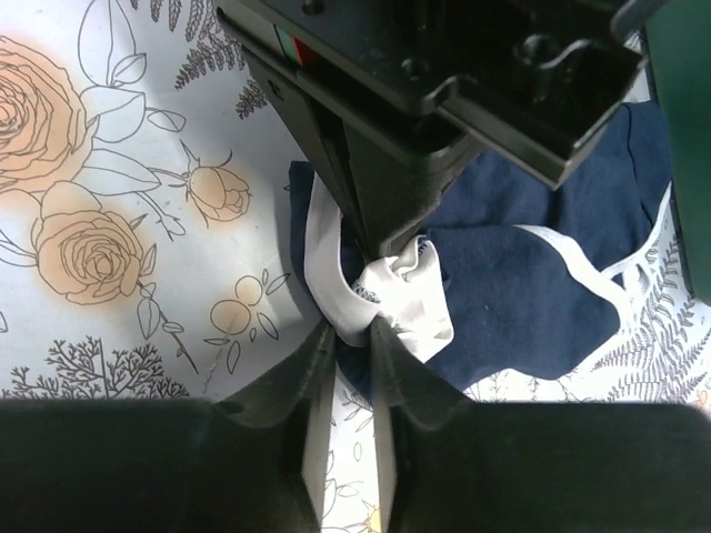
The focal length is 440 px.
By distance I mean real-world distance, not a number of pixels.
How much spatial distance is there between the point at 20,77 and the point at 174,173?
0.043 meters

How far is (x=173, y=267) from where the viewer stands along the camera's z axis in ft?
0.428

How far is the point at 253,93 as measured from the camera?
0.136 m

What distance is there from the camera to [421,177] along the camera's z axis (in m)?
0.072

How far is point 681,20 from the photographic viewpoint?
19.0cm

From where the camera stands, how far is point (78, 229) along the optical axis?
4.69 inches

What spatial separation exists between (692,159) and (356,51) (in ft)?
0.738

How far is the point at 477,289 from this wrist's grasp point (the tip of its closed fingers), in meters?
0.047

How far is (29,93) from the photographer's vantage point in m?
0.112

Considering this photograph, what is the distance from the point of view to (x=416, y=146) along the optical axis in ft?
0.220

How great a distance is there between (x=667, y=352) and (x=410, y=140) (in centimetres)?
25.3

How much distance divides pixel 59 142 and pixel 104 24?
3.5cm

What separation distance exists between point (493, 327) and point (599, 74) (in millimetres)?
117

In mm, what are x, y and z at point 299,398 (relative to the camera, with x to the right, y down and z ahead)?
(-10, 23, 81)

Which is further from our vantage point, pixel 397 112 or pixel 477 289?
pixel 477 289

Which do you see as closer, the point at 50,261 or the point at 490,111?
the point at 490,111

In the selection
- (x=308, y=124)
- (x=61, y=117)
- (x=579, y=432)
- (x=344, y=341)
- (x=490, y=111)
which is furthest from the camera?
(x=344, y=341)

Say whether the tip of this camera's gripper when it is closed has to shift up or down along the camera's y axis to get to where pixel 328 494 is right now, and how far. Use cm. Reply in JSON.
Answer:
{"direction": "down", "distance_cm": 6.3}

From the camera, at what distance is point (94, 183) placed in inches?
4.72

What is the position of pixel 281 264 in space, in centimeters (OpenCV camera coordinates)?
(-2.5, -0.2, 14.5)

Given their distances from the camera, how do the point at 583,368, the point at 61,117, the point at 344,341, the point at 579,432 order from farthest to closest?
the point at 583,368, the point at 344,341, the point at 61,117, the point at 579,432

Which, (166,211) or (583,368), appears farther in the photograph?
(583,368)

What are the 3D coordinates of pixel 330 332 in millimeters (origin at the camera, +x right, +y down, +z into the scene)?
(-7, 18, 128)

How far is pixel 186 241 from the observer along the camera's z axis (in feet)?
0.431

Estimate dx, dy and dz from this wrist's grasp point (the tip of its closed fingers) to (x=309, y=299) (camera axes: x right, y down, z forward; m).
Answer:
(-0.015, -0.010, 0.001)

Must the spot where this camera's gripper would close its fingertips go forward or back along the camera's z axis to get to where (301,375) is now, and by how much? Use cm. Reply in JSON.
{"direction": "back", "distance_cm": 5.6}

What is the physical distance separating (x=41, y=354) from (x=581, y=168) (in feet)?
0.633
